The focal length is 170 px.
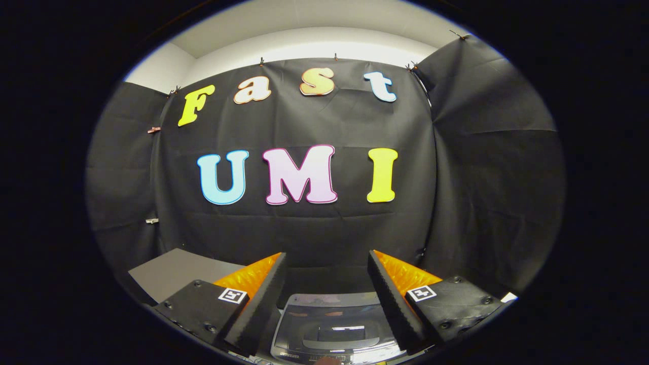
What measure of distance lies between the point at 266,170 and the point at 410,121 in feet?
2.672

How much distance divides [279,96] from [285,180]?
1.703 ft

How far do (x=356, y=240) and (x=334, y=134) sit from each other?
2.028 feet

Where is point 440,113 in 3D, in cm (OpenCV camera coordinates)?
(63.1, -48.8, 67.8)

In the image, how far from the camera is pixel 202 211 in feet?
2.415

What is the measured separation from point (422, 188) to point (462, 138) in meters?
0.387

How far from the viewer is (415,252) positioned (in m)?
0.844

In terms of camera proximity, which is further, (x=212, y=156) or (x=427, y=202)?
(x=427, y=202)

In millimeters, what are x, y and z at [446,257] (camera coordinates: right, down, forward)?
(657, 430, 666)

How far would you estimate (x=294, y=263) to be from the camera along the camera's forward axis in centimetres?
81.5

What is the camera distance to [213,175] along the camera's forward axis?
0.721 meters

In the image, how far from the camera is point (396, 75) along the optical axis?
2.385 ft

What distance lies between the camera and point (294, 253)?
2.657ft

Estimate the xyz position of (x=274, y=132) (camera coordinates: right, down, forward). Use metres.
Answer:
(-0.263, -0.322, 0.738)

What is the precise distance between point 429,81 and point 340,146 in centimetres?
77.6

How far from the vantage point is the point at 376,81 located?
73.0cm

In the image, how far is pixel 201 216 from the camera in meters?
0.739

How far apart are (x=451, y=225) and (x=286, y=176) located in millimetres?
898

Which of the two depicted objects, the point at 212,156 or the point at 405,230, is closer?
the point at 212,156

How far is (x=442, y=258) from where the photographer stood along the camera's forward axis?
698mm
